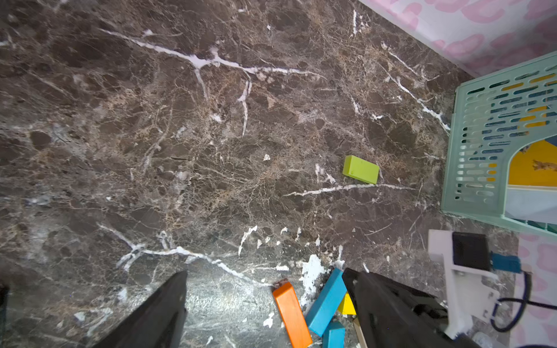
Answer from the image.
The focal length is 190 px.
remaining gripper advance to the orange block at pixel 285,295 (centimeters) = 11.0
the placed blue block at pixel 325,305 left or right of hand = right
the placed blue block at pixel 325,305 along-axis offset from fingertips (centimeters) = 11.6
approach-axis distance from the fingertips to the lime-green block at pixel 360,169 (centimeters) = 22.1
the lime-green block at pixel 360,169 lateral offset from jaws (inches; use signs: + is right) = +5.6
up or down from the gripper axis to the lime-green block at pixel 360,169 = down
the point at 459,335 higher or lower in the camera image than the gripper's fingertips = lower
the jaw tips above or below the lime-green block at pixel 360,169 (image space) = below
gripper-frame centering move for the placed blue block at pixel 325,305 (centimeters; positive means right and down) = [+8.1, +20.9]
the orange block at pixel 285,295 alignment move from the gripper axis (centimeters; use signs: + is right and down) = [+1.8, +17.7]
